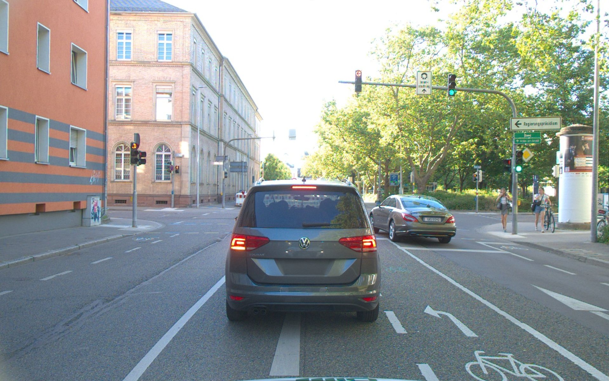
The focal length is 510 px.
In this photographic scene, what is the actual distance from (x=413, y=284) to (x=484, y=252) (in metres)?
5.78

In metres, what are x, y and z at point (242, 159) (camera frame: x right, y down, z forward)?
(-8.53, -3.41, 65.30)

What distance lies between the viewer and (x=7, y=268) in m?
10.1

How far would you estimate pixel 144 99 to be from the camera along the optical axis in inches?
1487

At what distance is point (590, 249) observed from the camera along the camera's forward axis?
14314mm

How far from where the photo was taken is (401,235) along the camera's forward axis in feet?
51.3

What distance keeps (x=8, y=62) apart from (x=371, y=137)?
49.9 metres

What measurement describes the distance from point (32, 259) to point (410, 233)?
9.75 metres

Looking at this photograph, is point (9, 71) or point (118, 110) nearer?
point (9, 71)

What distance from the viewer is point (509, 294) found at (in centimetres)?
795

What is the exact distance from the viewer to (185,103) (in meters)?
37.7

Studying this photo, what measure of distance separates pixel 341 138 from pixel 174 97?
32011 mm

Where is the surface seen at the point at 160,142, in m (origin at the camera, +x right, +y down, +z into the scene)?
(-10.94, -3.19, 37.75)

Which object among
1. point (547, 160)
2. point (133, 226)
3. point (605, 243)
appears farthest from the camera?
point (547, 160)

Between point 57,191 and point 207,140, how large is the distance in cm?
2793

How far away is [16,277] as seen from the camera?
897 centimetres

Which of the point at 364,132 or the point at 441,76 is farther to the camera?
the point at 364,132

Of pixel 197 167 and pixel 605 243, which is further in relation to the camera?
pixel 197 167

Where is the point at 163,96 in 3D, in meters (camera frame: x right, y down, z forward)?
(-10.92, -6.47, 38.38)

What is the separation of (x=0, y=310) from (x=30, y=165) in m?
9.96

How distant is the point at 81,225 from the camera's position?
62.4 ft

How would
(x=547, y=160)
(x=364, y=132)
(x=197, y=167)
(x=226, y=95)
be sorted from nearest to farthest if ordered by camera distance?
(x=197, y=167)
(x=547, y=160)
(x=226, y=95)
(x=364, y=132)

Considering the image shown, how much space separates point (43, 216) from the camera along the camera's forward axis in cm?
1637
